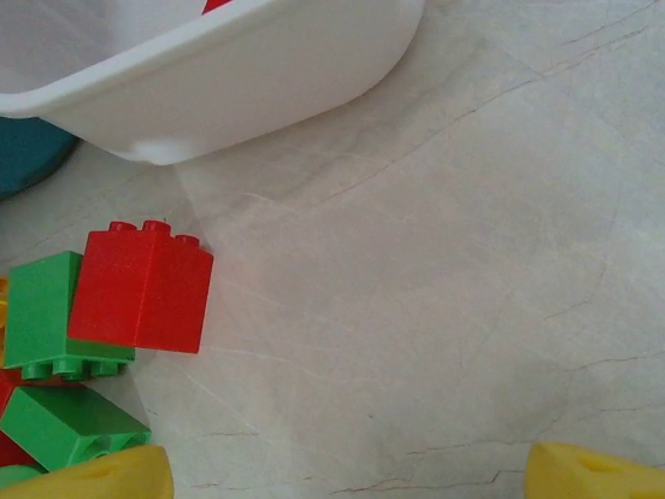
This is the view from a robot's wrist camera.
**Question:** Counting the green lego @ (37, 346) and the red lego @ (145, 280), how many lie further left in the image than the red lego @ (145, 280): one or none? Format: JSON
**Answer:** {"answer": "one"}

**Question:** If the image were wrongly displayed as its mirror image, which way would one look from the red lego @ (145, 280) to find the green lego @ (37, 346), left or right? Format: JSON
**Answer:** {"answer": "right"}

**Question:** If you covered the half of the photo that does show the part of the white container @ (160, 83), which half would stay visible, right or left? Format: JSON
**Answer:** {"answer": "right"}

